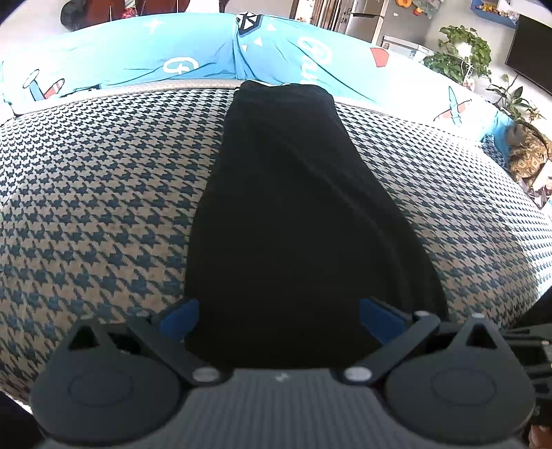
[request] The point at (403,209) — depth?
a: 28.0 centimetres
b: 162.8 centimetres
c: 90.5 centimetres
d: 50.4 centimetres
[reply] a
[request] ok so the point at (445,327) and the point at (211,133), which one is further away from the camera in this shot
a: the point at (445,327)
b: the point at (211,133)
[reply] b
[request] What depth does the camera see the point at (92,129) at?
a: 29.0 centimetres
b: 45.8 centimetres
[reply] a
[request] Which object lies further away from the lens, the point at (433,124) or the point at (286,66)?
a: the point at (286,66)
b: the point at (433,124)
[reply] b
